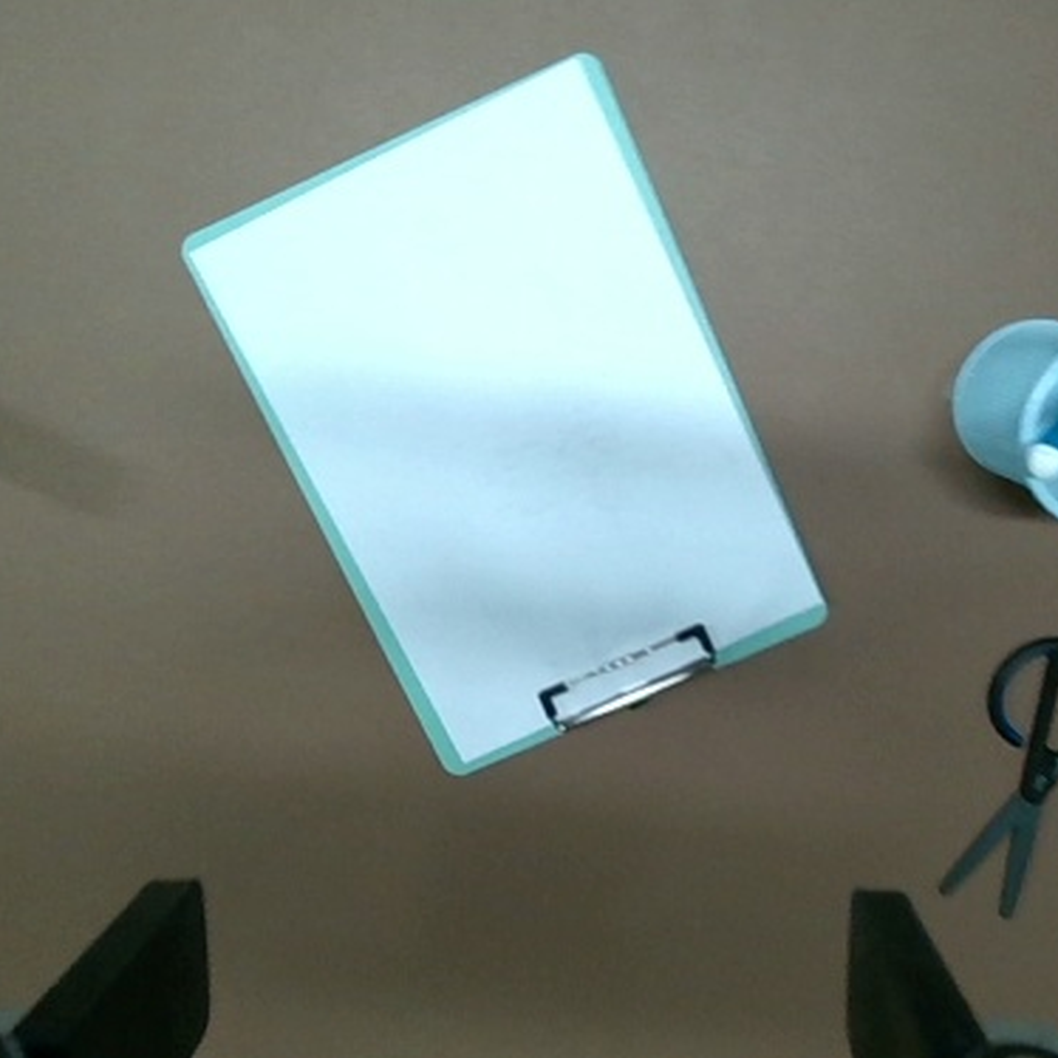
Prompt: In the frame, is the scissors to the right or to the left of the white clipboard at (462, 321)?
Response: Right.

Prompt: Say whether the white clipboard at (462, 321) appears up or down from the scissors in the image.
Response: Up.

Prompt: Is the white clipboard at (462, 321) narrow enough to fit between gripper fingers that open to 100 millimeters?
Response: No.

